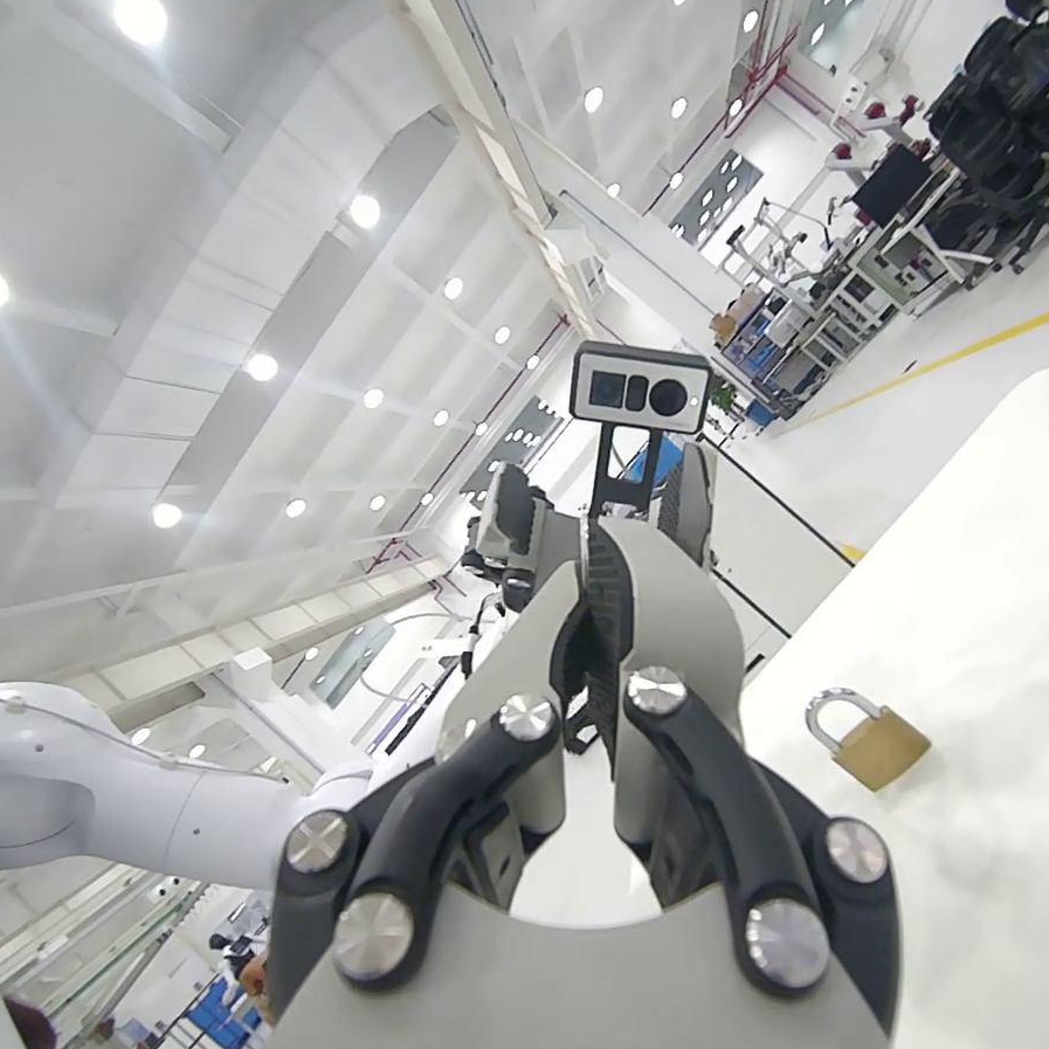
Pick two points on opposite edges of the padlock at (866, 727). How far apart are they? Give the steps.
True size ≈ 4.2 cm
Endpoints: (838, 764), (884, 706)
Apparent size = √((884 − 838)² + (764 − 706)²) = 74 px
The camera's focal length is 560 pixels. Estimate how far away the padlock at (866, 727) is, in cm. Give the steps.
Depth = focal length × true size / apparent size = 560 × 4.2 / 74 = 31.8 cm
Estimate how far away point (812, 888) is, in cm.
6.1
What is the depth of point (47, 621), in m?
3.842
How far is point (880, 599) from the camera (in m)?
0.472
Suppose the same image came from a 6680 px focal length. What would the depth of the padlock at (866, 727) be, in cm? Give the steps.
Depth = focal length × true size / apparent size = 6680 × 4.2 / 74 = 379.1 cm
